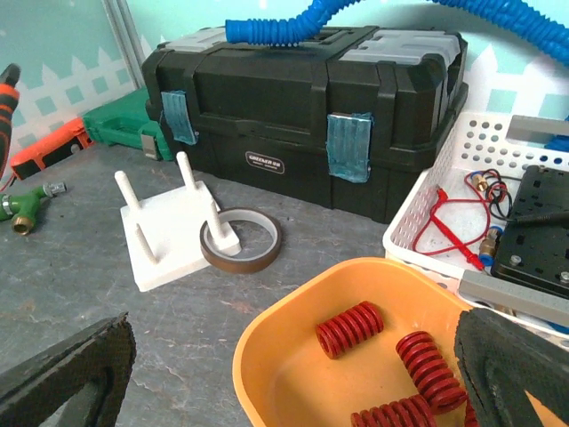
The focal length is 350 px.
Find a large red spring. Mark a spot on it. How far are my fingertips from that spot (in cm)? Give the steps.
Where the fingertips would meet: pixel (285, 331), depth ≈ 9.6 cm
Large red spring: pixel (360, 322), depth ≈ 28.4 cm
Forward = object depth − fingertip depth = 28.4 − 9.6 = 18.8 cm
Right of the fingertips ≈ 6.4 cm
Down from the fingertips ≈ 5.8 cm
Distance = √(forward² + right² + down²) = √(18.8² + 6.4² + 5.8²) = 20.7 cm
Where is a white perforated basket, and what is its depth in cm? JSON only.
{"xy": [476, 146], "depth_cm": 45.5}
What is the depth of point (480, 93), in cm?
45.6
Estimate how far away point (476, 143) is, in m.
0.453
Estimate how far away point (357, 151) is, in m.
0.352
